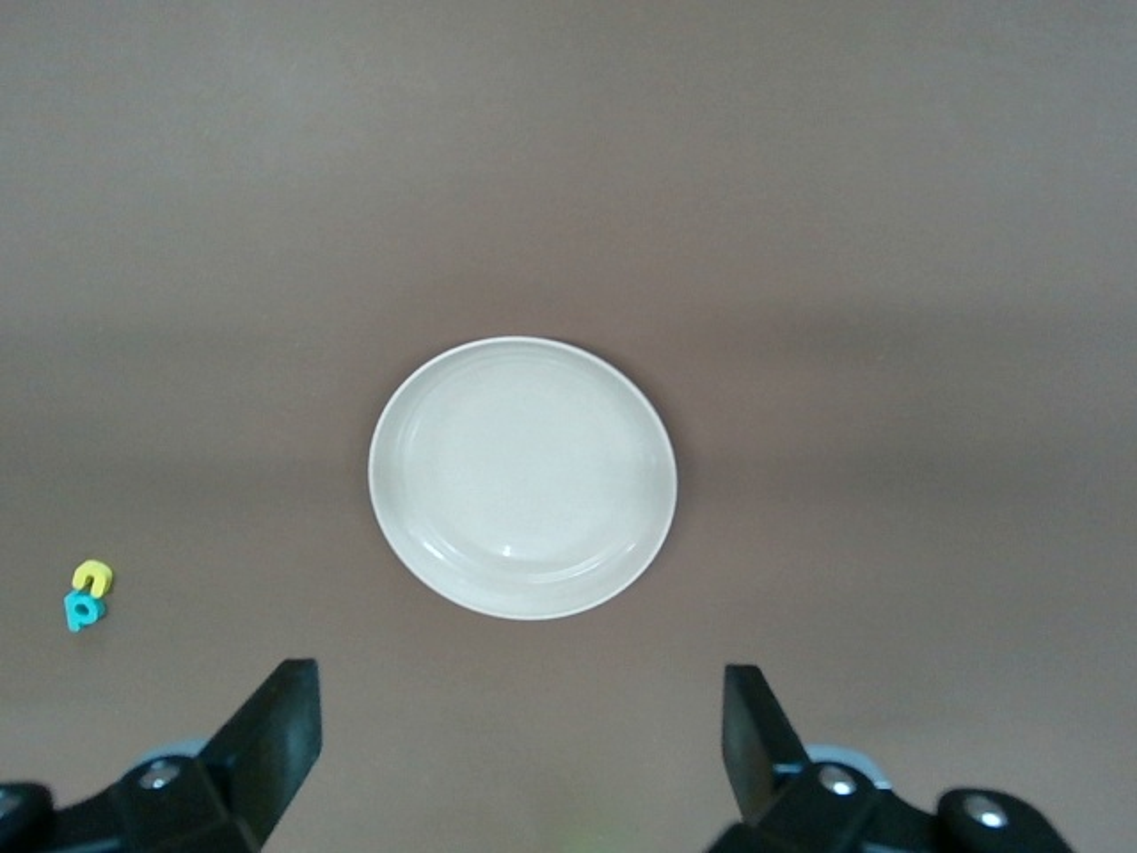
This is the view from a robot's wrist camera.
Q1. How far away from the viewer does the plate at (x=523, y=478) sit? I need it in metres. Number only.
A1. 0.462

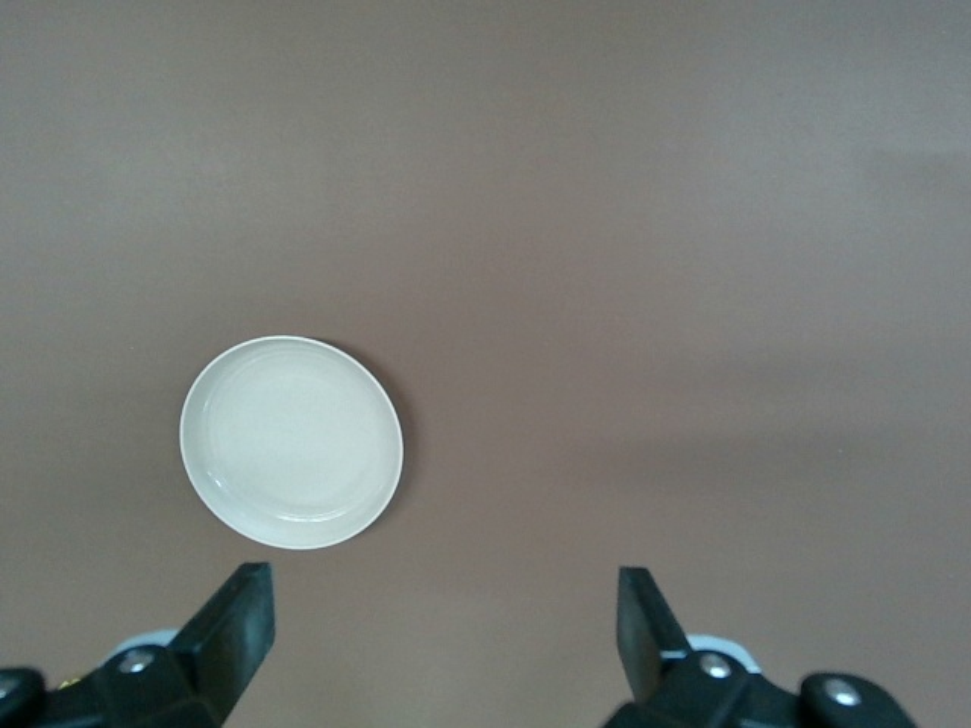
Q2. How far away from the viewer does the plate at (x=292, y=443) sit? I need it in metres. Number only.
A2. 0.537

